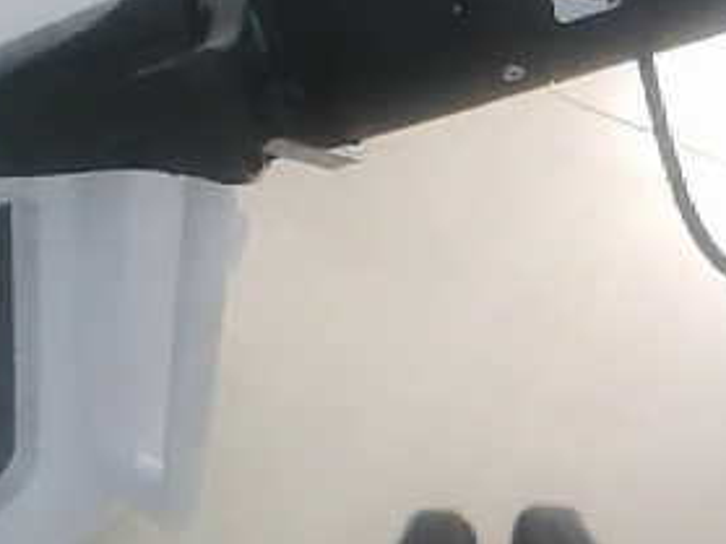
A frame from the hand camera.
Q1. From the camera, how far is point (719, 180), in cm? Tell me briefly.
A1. The z-distance from the camera to point (719, 180) is 84.1 cm.

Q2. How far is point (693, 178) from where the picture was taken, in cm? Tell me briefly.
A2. The distance from the camera to point (693, 178) is 84.0 cm.

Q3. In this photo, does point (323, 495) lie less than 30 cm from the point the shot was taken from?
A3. No

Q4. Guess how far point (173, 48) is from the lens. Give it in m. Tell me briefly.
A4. Point (173, 48) has a depth from the camera of 0.316 m.

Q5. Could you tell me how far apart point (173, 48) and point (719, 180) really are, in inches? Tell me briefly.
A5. The actual distance between point (173, 48) and point (719, 180) is close to 23.5 in.

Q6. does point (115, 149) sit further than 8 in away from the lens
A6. Yes

